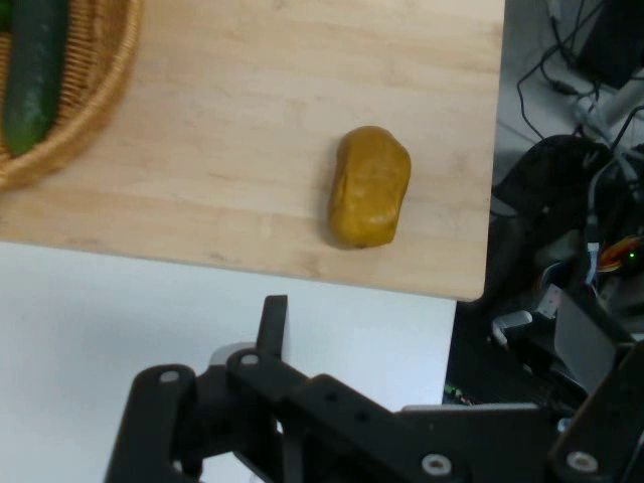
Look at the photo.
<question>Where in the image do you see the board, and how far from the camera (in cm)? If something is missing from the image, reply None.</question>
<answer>251,131, 48.5 cm</answer>
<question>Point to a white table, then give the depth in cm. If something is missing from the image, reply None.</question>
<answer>121,313, 45.6 cm</answer>
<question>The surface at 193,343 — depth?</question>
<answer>45.5 cm</answer>
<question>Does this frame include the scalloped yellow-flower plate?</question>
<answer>No</answer>
